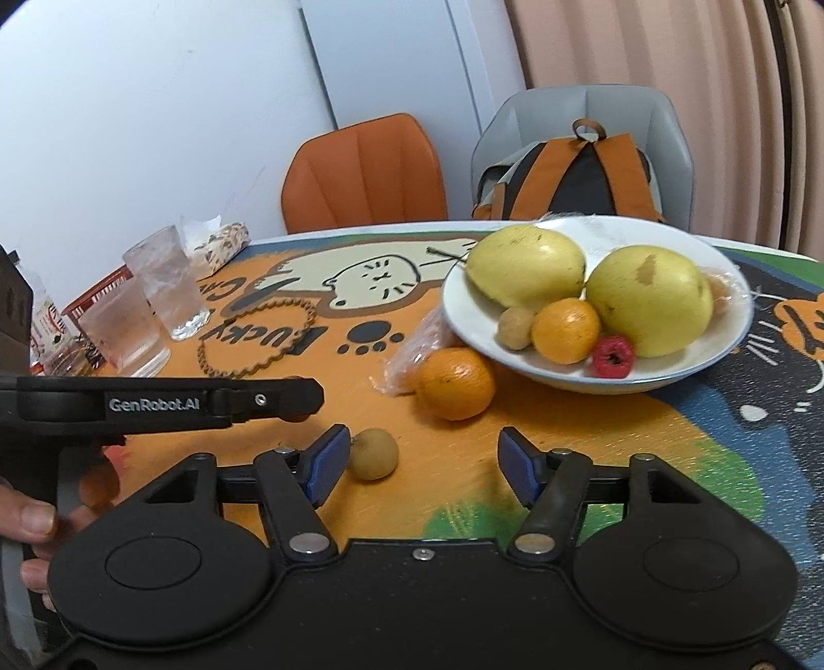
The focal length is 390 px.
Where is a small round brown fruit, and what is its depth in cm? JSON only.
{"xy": [373, 456], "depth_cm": 17.7}
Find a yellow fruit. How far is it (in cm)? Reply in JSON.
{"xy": [650, 296], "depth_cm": 16.5}
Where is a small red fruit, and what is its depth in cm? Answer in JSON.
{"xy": [613, 354], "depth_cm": 18.1}
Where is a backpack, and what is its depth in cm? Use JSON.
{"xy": [562, 175], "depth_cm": 59.8}
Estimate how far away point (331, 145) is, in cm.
101.8
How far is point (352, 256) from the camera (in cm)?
46.6
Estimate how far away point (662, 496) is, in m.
0.074
